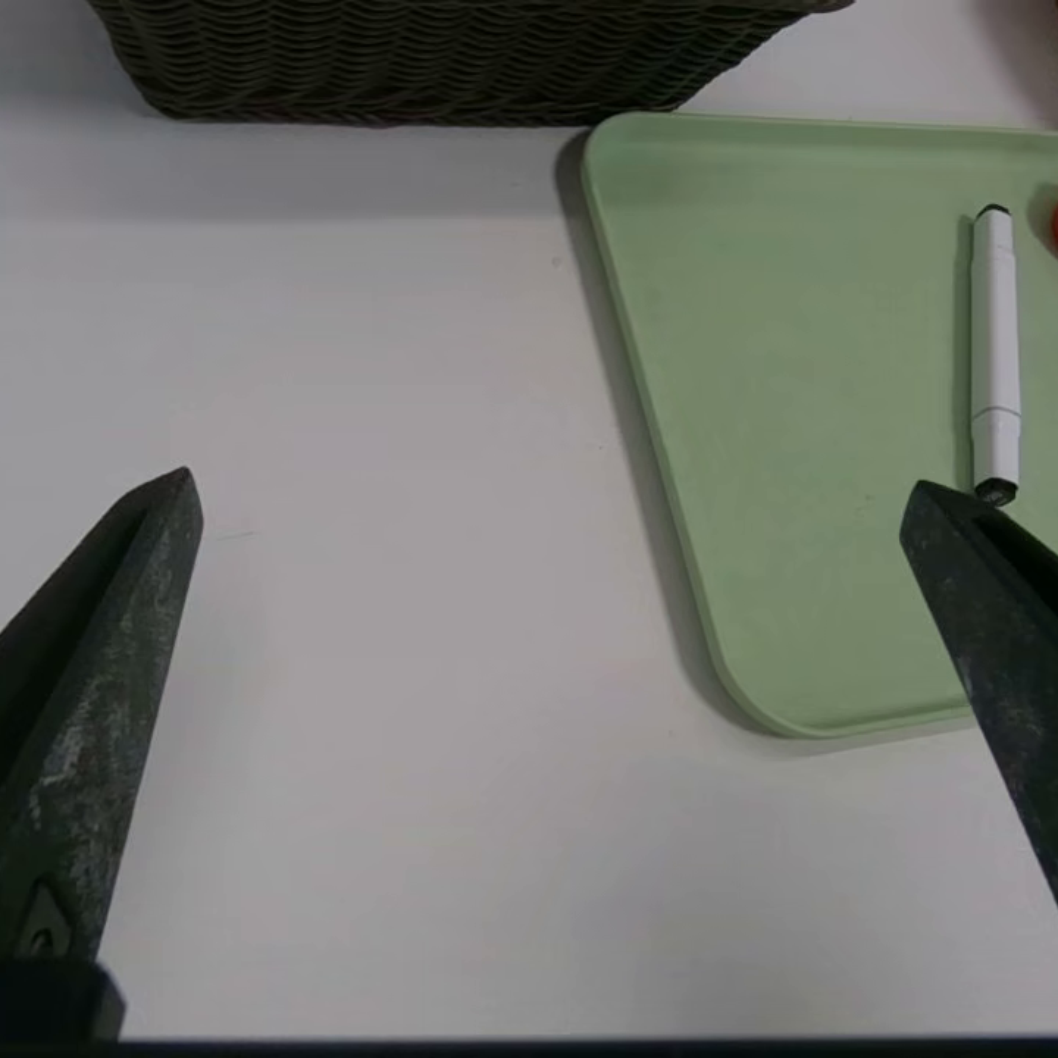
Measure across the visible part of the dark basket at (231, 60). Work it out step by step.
Actual size ≈ 23.4 cm
Edge pixels: (121, 62), (736, 62)
Size in the image = 736 − 121 = 615 px
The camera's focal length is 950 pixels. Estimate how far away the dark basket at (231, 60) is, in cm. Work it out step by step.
Depth = focal length × actual size / size in the image = 950 × 23.4 / 615 = 36.1 cm
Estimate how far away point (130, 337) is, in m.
0.321
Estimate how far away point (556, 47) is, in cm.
35.0
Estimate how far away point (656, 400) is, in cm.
34.1
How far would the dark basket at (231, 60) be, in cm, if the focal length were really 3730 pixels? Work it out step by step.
Depth = focal length × actual size / size in the image = 3730 × 23.4 / 615 = 141.9 cm
